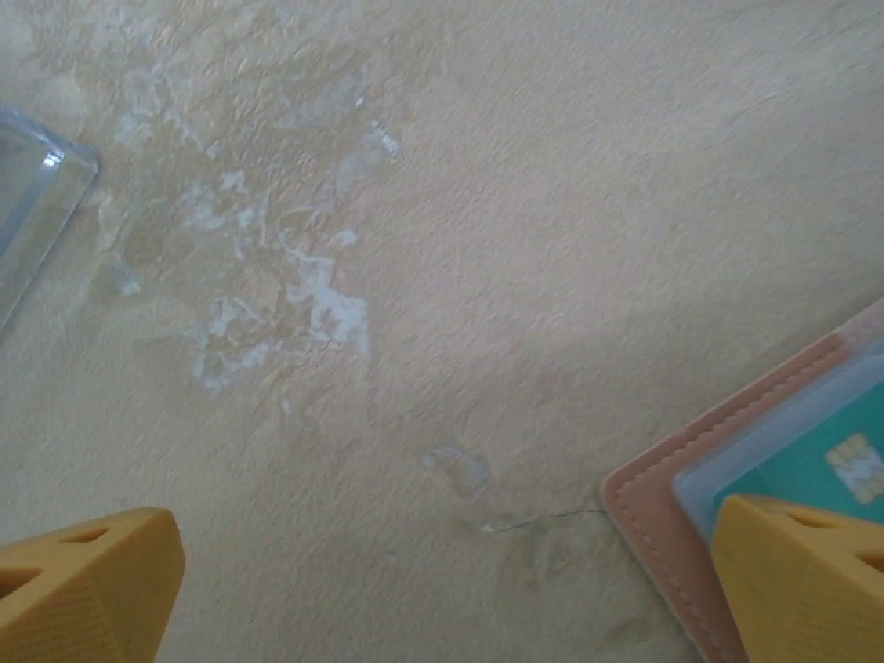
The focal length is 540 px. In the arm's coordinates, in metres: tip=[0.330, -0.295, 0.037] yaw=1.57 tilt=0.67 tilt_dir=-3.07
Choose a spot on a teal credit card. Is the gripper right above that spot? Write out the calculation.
Teal credit card: pixel (830, 470)
Going straight down, the gripper lands at: (445, 511)
Gap right in the picture ≈ 0.073 m
Gap up in the picture ≈ 0.010 m
Picture right, in the arm's axes = (cos(yaw), sin(yaw)) = (cos(1.57), sin(1.57)) = (0.001, 1.000)
Picture up, in the arm's axes = (-sin(yaw), cos(yaw)) = (-1.000, 0.001)
Move = gap right × picture right + gap up × picture up = 0.073 × (0.001, 1.000) + 0.010 × (-1.000, 0.001) = (-0.010, 0.073) m
Target = tip + move = (0.330, -0.295) + (-0.010, 0.073) = (0.320, -0.222) m
Length of the move = √((-0.010)² + 0.073²) = 0.074 m
Lined up (within 0.02 m)? 0.074 ≥ 0.02, so no
